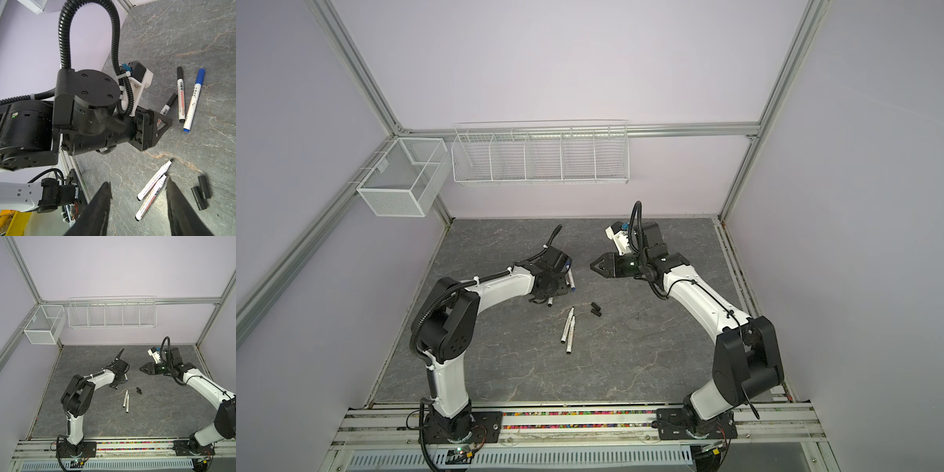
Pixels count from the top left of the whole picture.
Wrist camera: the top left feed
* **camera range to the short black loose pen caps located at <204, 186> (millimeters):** 218
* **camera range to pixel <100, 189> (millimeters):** 90
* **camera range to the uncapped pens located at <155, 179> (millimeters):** 293
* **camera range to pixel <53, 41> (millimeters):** 585
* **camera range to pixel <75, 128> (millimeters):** 174
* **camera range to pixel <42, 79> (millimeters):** 621
